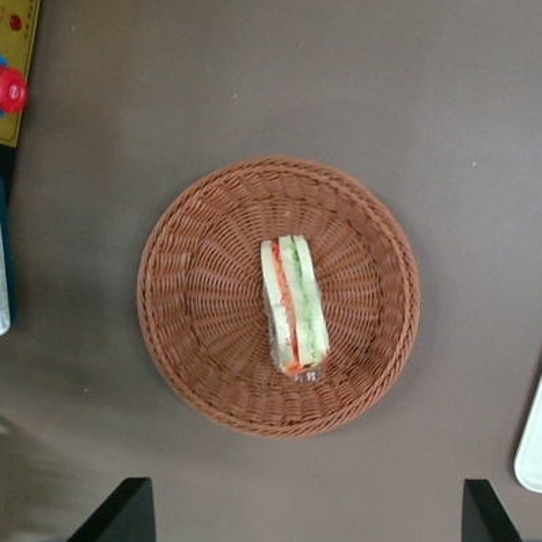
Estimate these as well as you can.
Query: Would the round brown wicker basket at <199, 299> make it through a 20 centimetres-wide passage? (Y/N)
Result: N
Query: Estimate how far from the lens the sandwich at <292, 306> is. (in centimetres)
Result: I'd say 50.4 centimetres.
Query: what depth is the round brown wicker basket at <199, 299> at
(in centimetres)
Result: I'd say 58.9 centimetres.
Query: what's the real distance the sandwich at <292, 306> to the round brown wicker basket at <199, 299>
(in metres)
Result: Approximately 0.143 metres.
